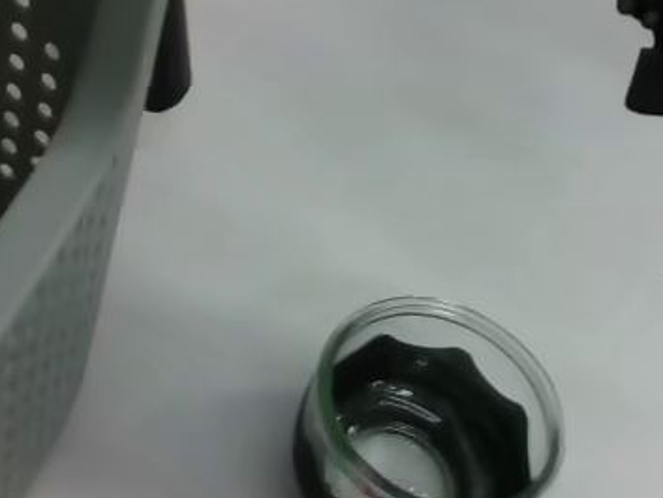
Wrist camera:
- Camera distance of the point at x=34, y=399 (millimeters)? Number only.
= 268
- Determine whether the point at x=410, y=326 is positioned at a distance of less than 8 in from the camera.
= no
